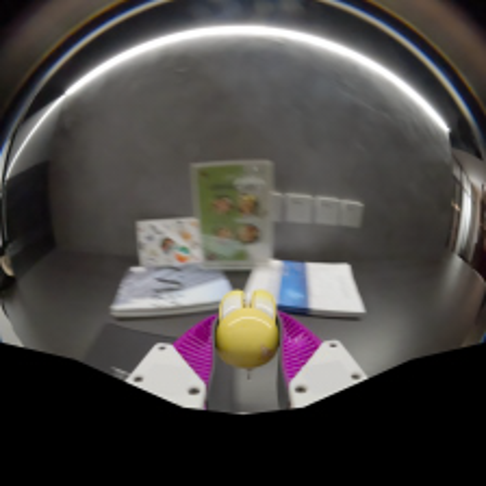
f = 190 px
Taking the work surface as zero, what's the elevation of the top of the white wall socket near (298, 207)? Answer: It reaches 22.9 cm.
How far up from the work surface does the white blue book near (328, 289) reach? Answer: It's 3.3 cm tall.
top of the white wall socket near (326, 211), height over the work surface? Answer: It reaches 22.7 cm.
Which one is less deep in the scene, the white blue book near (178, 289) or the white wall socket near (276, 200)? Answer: Should be the white blue book.
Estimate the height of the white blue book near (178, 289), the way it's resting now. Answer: I'd say 2.2 cm.
